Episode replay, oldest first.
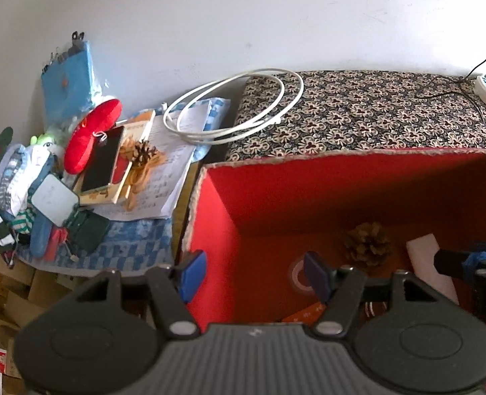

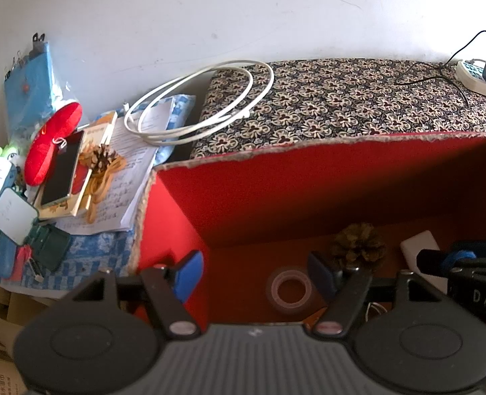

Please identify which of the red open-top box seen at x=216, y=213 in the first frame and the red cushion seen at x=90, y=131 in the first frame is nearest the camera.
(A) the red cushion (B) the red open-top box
B

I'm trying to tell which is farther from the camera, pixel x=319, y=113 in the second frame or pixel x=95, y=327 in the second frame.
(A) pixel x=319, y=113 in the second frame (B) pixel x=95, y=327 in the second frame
A

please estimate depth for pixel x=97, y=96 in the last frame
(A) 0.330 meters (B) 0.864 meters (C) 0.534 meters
C

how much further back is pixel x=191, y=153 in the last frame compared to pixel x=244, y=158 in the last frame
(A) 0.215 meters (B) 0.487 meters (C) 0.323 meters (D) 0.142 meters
A

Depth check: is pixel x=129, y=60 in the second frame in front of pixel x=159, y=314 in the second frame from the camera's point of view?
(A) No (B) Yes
A

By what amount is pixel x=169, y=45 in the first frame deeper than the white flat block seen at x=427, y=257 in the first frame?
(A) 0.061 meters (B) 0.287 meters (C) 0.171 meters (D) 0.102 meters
B

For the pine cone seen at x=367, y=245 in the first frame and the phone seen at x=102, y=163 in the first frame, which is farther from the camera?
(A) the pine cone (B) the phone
B

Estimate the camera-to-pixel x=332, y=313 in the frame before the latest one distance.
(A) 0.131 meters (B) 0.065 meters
B

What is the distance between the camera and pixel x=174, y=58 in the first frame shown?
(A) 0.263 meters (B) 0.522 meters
B

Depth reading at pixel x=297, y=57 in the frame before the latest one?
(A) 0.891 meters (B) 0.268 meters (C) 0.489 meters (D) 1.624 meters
C

